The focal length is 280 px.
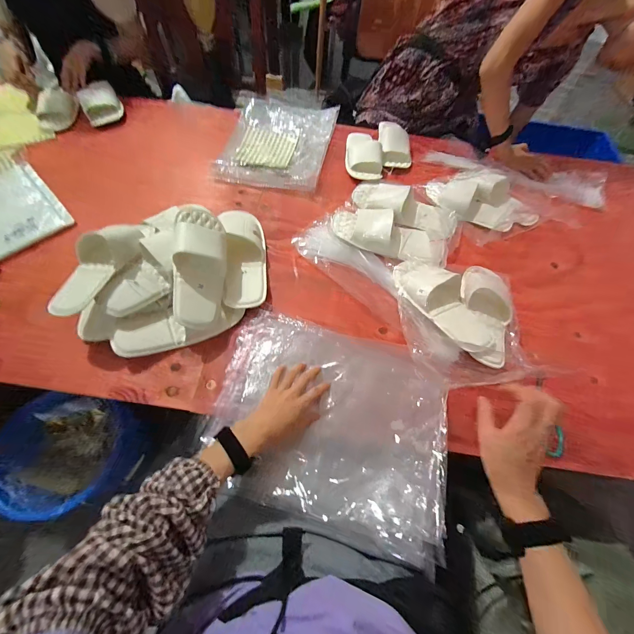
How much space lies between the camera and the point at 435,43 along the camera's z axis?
0.805m

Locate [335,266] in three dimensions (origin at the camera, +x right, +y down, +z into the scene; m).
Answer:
(0.041, -0.110, 0.617)

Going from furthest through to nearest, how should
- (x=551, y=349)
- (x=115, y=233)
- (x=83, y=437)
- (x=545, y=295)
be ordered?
(x=83, y=437) → (x=545, y=295) → (x=551, y=349) → (x=115, y=233)

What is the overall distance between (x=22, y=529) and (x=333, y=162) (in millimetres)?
1136

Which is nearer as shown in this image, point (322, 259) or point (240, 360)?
point (240, 360)

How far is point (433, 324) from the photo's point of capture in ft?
1.780

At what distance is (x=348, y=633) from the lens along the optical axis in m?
0.281

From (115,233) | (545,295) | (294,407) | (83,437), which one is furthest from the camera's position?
(83,437)

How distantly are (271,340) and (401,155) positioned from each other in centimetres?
64.5

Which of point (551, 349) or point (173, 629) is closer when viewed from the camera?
point (173, 629)

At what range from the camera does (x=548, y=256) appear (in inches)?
27.22

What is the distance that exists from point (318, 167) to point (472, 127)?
55.1 cm

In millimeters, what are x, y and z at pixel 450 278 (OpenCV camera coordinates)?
(263, -77, 555)

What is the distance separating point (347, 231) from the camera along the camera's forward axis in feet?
2.128

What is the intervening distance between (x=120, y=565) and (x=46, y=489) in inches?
24.44

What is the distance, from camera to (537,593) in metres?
0.296

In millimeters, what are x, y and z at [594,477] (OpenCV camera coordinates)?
(503, 291, 508)

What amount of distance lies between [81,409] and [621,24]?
1650mm

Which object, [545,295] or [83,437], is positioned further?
[83,437]

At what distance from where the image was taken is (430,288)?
0.544 metres

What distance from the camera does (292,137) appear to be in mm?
844

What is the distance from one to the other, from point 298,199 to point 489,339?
0.548 m

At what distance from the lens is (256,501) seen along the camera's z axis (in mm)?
409
